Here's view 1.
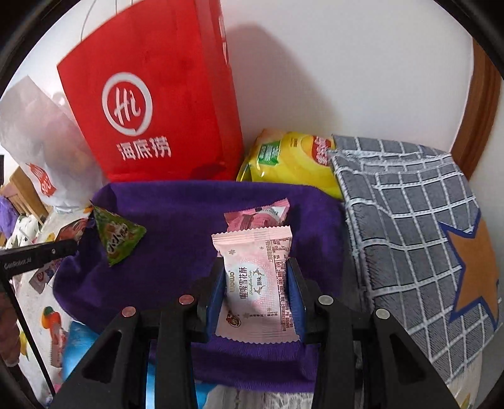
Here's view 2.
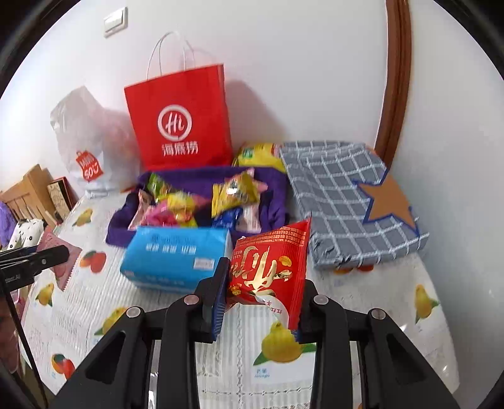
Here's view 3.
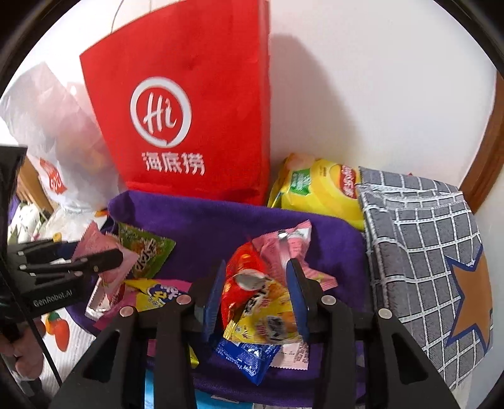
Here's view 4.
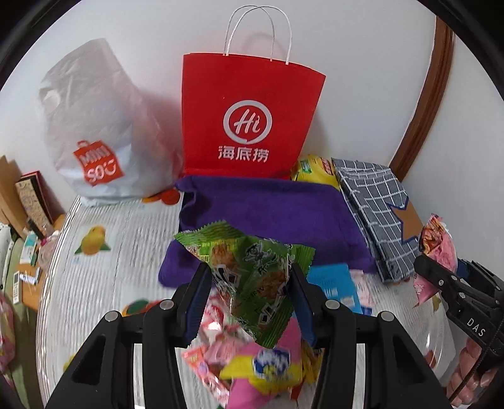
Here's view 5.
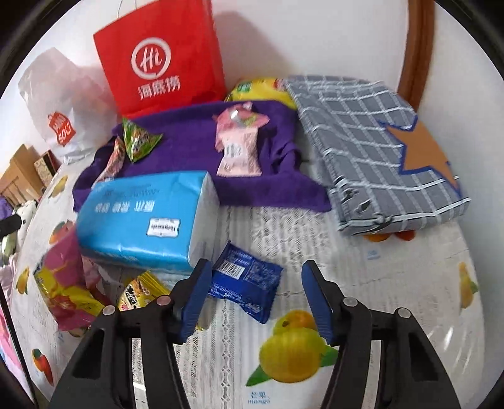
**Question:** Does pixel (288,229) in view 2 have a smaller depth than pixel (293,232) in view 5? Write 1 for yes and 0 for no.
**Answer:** 1

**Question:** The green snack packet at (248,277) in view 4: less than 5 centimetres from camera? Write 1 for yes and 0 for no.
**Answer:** 0

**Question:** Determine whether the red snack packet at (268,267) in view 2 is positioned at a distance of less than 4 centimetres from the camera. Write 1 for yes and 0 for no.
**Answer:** 0

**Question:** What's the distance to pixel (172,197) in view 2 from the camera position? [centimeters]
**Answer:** about 30.9 centimetres

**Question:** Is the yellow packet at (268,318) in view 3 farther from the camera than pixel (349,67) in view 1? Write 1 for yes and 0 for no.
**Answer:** 0

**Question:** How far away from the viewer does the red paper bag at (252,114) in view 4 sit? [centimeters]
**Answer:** about 29.2 centimetres

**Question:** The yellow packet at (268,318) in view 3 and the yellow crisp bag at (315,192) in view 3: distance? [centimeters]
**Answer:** about 17.1 centimetres

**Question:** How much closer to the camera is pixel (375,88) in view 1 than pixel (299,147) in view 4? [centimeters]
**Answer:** 13.4 centimetres

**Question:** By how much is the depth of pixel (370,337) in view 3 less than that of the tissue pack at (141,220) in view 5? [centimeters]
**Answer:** 7.8 centimetres

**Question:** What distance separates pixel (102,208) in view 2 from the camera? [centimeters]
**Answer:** about 39.9 centimetres

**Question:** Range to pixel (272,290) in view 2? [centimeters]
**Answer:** about 7.8 centimetres

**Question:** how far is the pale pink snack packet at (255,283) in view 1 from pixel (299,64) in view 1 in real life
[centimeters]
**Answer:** about 28.4 centimetres

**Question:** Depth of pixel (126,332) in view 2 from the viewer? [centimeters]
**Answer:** about 5.0 centimetres

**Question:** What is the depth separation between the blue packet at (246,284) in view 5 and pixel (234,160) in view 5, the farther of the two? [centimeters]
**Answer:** about 8.6 centimetres

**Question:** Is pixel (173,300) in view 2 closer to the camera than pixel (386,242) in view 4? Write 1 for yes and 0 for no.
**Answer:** 1

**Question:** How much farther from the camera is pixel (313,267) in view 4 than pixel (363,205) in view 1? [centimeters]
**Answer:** 8.6 centimetres

